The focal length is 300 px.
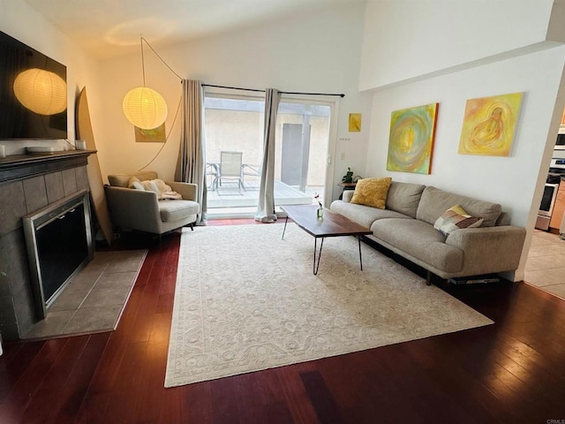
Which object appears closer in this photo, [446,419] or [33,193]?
[446,419]

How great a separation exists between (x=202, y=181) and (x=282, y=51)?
2397mm

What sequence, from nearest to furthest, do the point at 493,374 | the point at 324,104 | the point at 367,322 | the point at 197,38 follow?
1. the point at 493,374
2. the point at 367,322
3. the point at 197,38
4. the point at 324,104

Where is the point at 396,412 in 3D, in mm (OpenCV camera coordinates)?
(595, 1041, 1544)

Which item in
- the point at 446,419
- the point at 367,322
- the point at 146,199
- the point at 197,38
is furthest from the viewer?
the point at 197,38

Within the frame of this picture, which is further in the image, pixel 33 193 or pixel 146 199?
pixel 146 199

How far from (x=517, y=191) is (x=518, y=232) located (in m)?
0.43

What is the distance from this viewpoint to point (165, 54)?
422 cm

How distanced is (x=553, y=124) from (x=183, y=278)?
12.2 ft

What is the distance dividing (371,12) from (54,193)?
5.00 m

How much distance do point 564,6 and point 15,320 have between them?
15.2 ft

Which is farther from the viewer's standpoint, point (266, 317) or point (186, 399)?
point (266, 317)

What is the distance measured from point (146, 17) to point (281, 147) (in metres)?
2.70

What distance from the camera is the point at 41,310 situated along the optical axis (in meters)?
2.13

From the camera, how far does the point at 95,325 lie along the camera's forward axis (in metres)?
2.13

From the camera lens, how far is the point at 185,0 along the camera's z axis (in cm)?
295

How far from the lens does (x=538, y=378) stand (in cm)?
180

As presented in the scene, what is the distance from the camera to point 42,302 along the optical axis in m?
2.13

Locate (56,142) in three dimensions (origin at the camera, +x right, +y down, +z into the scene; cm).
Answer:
(-213, -65, 280)

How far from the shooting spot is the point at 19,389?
1584 millimetres

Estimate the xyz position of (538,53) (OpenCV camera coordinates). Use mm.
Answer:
(2385, -1479, 2768)

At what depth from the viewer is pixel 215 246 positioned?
370 cm

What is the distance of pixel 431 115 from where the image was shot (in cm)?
399
